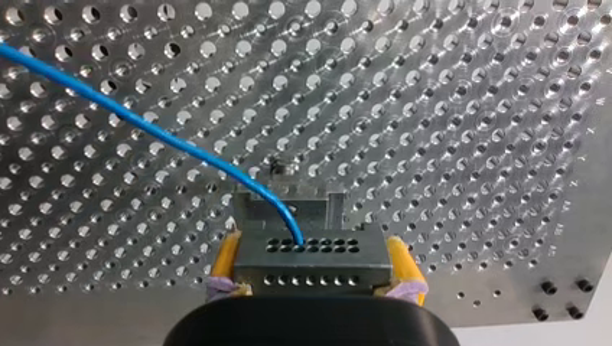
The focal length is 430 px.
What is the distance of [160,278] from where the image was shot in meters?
0.319

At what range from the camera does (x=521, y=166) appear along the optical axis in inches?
11.52

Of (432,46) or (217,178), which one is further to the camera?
(217,178)

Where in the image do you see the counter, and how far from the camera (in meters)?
(468, 108), 0.270 meters

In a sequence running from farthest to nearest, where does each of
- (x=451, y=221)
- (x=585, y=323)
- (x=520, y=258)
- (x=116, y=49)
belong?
1. (x=585, y=323)
2. (x=520, y=258)
3. (x=451, y=221)
4. (x=116, y=49)

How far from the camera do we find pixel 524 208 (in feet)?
1.015

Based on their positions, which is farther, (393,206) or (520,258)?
(520,258)

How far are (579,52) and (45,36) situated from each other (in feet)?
0.990

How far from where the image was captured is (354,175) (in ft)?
0.942

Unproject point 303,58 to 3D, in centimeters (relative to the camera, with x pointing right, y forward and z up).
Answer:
(-0.2, 24.8, 7.2)

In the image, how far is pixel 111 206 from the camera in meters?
0.289

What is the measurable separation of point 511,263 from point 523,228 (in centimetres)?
3.2

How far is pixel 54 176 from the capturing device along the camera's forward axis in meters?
0.274

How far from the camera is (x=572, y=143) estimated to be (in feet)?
0.937

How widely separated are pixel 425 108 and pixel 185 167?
15.4cm

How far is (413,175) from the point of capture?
290 mm

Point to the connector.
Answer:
(311,250)

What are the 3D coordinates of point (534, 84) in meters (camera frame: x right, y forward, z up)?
(0.137, 0.264, 0.061)

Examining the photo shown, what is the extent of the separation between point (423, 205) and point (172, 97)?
0.587 feet
